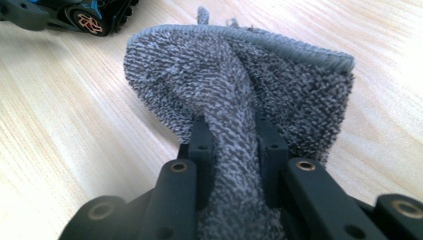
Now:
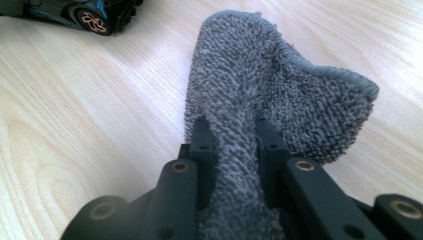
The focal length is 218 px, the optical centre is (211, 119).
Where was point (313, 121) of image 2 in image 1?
moved
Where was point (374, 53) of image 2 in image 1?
[380, 85]
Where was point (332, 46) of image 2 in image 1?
hidden
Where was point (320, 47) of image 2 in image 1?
hidden
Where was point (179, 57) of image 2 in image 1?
hidden
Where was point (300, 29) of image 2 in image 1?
hidden
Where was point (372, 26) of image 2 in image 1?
[379, 52]
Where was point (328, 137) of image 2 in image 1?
moved
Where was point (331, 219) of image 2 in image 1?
on the gripper
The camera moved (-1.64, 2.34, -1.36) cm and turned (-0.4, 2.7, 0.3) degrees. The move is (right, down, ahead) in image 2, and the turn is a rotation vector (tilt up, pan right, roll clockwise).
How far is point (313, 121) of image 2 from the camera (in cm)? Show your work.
Match in image 1: it moved, so can't triangulate
Depth by eye ~ 8.6 cm
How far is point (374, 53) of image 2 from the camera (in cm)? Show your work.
Match in image 1: (380, 85)
Lens distortion: small
Without the rotation = (380, 85) rotated by (0.4, -2.7, -0.3) degrees = (364, 84)
Shift in y = 84 - 53 = 31 px
Pixels from centre = 84 - 119 = -35 px
Depth = (focal length * move down - pixels from centre * move ahead) / shift = (218 * 2.34 - (-35) * (-1.36)) / 31 = (510.12 - 47.6) / 31 = 462.52 / 31 = 14.9 cm
